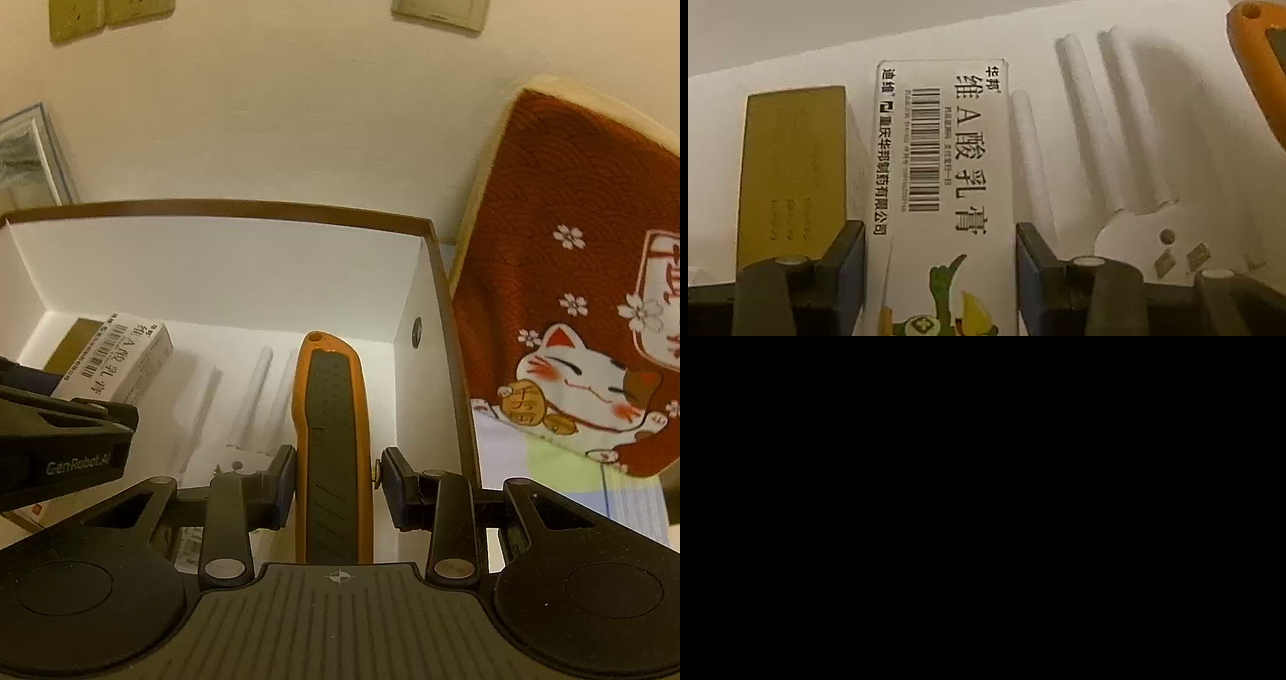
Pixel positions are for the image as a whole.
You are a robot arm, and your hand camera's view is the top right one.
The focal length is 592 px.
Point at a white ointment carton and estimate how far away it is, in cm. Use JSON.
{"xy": [942, 159], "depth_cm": 15.0}
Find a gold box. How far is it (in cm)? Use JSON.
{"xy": [796, 159], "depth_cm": 18.2}
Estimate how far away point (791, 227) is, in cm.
17.1
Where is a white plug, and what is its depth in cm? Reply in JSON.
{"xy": [1156, 246], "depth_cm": 18.8}
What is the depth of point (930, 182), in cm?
14.7
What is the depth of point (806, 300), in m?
0.100
